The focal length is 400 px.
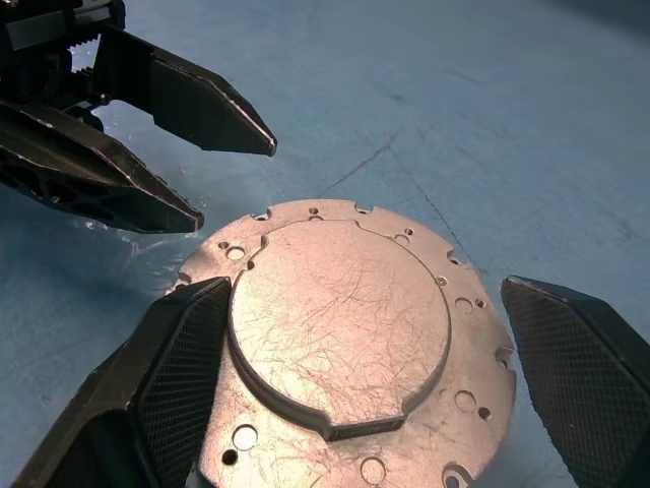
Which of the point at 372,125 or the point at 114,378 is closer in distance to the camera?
the point at 114,378

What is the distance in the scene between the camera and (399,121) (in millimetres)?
231

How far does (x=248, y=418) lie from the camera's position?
8.2 centimetres

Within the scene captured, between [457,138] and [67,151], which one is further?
[457,138]

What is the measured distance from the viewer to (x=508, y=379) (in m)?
0.092

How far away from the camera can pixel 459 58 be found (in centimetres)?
29.4

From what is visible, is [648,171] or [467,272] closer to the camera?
[467,272]

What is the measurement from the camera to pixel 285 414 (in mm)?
82

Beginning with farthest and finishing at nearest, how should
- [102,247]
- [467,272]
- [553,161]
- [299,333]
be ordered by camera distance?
[553,161] → [102,247] → [467,272] → [299,333]

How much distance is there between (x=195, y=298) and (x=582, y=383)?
0.248 ft

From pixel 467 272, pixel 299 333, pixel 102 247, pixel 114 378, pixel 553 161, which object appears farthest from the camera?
pixel 553 161

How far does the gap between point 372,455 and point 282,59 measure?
24.6 cm

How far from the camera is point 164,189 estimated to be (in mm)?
104

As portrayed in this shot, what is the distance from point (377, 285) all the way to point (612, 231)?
0.157 meters

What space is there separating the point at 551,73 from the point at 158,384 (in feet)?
1.104

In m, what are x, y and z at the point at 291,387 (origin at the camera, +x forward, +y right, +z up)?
(0.082, -0.006, -0.029)

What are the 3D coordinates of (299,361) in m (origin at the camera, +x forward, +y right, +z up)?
(0.086, -0.004, -0.025)

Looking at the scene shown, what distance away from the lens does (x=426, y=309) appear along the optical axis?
9.7cm

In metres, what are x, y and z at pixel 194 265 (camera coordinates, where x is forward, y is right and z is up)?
(0.108, -0.034, -0.006)

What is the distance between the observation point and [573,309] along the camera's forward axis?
75 millimetres

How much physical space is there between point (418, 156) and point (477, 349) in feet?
0.451

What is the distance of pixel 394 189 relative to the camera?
0.193m

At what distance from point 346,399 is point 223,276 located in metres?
0.047
